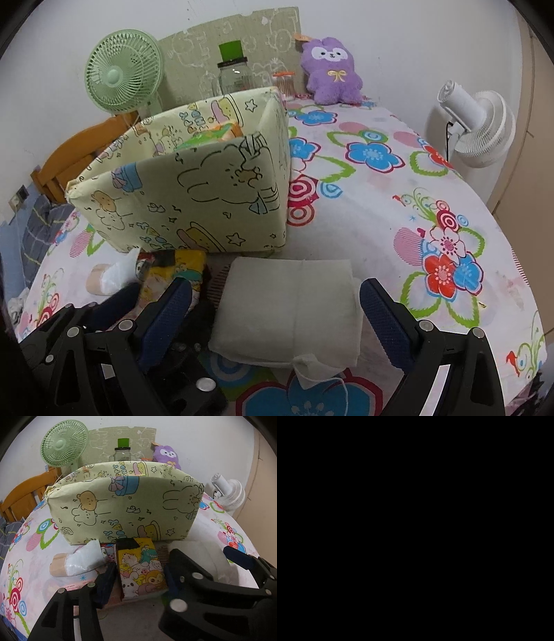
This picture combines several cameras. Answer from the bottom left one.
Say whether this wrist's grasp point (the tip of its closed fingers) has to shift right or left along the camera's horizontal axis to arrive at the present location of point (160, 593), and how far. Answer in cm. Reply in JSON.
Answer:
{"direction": "right", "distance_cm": 2.2}

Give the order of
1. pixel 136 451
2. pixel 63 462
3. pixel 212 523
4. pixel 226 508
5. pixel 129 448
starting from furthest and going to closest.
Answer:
pixel 226 508 > pixel 136 451 > pixel 129 448 > pixel 63 462 > pixel 212 523

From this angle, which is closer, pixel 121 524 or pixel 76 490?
pixel 76 490

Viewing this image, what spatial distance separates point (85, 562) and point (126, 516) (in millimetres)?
76

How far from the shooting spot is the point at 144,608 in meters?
0.098

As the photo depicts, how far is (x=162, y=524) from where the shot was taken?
134 millimetres

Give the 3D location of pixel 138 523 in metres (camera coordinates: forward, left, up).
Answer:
(0.128, 0.001, 0.017)

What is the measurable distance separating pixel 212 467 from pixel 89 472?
83.4 centimetres

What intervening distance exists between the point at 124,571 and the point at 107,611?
52 millimetres

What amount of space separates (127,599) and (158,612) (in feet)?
0.133

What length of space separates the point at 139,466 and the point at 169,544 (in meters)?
0.177

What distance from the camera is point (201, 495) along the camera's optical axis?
0.345ft

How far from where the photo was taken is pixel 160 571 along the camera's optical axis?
104 millimetres

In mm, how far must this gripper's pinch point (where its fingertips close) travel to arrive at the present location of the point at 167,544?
59

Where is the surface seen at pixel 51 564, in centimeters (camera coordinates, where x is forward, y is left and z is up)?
(10.7, 12.1, -3.9)

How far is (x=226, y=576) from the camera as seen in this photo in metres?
0.095

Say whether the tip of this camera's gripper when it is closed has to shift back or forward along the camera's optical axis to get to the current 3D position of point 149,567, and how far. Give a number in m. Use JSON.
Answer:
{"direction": "back", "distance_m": 0.024}

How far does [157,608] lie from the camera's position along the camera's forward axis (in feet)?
0.321

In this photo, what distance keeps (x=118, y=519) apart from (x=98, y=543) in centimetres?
4.3

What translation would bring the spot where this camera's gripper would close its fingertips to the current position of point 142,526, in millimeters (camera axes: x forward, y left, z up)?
(3, -4, 47)

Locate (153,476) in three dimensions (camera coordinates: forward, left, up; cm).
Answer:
(21.4, -3.3, 13.8)

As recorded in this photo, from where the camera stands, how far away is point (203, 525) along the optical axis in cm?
20.2

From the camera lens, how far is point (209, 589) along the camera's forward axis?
0.137ft

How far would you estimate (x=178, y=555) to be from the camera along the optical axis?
8.5cm

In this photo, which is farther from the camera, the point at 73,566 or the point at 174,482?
the point at 73,566

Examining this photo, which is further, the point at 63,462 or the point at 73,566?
the point at 63,462

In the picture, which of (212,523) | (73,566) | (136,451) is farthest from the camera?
(136,451)
